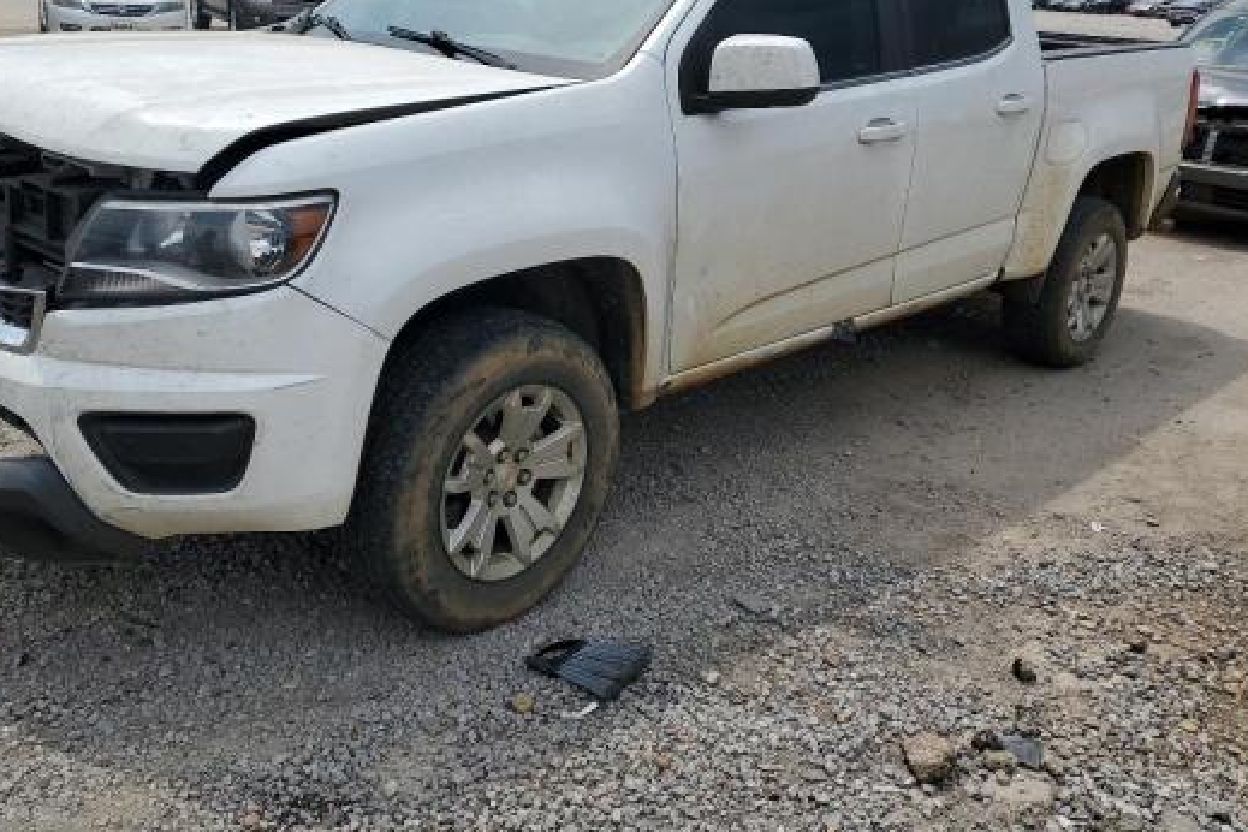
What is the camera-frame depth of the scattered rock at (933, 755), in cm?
288.5
